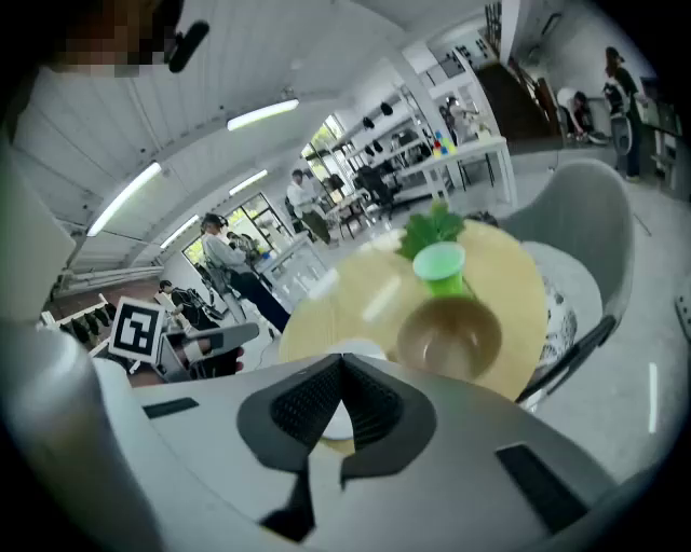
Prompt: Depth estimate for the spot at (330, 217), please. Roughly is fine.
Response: approx. 3.1 m

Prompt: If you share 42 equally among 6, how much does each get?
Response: Each gets 7, because 42 divided by 6 is 7.

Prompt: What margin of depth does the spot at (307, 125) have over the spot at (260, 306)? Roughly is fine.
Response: approx. 1.8 m

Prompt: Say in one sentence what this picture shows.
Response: The picture is a wide-angle view from a gripper facing a round table in a busy indoor workspace.

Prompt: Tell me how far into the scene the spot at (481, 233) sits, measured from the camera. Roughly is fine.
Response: approx. 0.3 m

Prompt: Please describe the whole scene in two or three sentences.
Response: A gripper with dark jaws is held over a round wooden table with several items on it, and a grey chair stands beside the table. Behind it is a bright room with a white ceiling, strip lights, work tables and shelves. Several people are standing or working around the room.

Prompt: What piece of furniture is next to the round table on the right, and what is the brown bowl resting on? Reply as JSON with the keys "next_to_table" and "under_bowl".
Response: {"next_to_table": "grey chair", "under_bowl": "round table"}

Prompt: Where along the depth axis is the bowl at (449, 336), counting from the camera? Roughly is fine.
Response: approx. 0.2 m

